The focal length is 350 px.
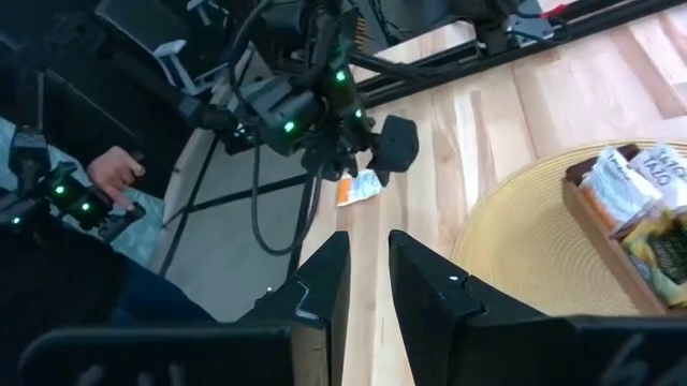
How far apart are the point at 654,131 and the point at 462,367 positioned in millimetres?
519

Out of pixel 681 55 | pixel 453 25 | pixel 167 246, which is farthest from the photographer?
pixel 167 246

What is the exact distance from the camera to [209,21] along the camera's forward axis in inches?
103.64

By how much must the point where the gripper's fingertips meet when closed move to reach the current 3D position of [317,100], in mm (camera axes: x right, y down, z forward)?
(-38, -118, 281)

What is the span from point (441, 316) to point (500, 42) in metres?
0.639

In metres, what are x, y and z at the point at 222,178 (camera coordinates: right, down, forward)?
(-0.851, -0.079, 2.504)

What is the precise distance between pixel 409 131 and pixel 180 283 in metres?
2.015

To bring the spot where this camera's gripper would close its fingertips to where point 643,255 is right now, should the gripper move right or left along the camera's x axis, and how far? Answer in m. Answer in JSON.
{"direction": "right", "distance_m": 0.260}

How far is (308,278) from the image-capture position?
0.074 metres

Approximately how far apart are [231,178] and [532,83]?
218.1 centimetres

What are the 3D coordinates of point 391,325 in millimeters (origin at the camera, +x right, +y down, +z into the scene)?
(63, 173, 443)

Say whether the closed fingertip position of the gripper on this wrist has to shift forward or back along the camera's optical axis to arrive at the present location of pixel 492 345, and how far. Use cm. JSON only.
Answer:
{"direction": "back", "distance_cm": 6.1}

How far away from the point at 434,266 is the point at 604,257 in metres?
0.381

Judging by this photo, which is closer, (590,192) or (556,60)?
(590,192)

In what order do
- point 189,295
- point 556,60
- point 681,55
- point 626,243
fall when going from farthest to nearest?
point 189,295 > point 556,60 > point 681,55 > point 626,243

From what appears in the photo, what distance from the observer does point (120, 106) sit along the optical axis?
98.45 inches

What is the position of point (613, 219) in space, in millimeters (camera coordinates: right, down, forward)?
(268, 29, 340)

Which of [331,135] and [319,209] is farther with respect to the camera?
[319,209]

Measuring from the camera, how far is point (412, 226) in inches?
20.10

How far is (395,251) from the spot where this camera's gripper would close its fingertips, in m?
0.016

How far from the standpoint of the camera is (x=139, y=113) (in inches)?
104.04

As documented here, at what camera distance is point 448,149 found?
0.560m

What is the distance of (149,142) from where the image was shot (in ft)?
8.842

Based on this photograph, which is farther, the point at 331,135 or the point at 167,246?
the point at 167,246

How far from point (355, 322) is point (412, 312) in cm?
41.5

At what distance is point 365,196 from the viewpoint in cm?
58.5

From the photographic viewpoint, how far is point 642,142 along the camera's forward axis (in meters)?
0.418
